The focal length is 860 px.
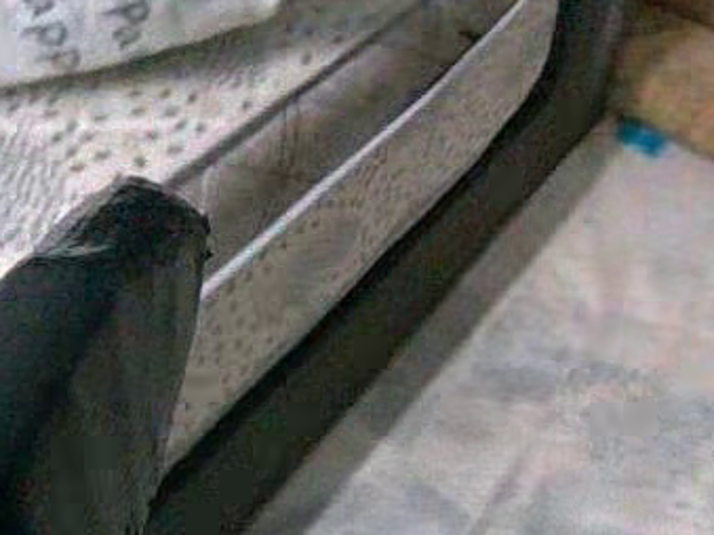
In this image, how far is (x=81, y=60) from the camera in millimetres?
485

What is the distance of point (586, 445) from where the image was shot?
82.3 centimetres

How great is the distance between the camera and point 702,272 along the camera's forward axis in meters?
0.930

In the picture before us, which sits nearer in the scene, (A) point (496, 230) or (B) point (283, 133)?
(B) point (283, 133)

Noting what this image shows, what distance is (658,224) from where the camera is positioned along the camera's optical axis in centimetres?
96.7

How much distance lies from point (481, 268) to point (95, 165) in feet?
1.766

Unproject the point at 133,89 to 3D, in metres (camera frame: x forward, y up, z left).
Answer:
(0.518, 0.106, 0.133)

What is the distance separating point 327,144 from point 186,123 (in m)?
0.094

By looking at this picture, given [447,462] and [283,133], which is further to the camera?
[447,462]

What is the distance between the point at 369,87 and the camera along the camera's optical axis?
22.37 inches

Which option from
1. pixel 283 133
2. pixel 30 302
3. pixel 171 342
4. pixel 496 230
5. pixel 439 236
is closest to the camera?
pixel 30 302

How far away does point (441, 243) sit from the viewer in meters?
0.801

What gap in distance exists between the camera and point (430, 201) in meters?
0.744

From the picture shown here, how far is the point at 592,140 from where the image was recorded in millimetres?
1045

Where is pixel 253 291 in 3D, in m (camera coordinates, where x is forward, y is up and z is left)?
(0.562, -0.015, 0.065)

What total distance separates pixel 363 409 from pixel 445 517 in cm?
12.8

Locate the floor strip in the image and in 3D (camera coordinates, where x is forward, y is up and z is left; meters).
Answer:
(588, 388), at (0.855, -0.120, -0.230)

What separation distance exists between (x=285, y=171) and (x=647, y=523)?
0.488m
